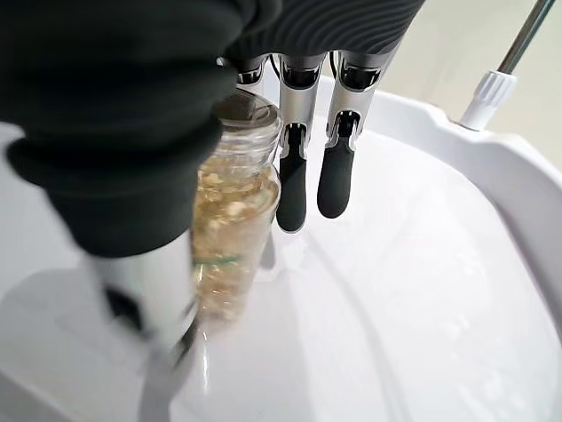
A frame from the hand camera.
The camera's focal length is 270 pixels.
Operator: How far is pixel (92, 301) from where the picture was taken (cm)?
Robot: 11.4 cm.
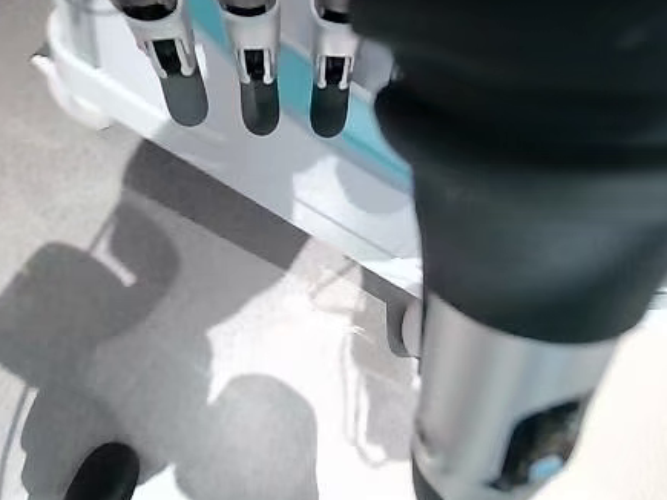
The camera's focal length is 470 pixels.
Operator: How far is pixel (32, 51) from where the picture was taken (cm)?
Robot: 60.3 cm.
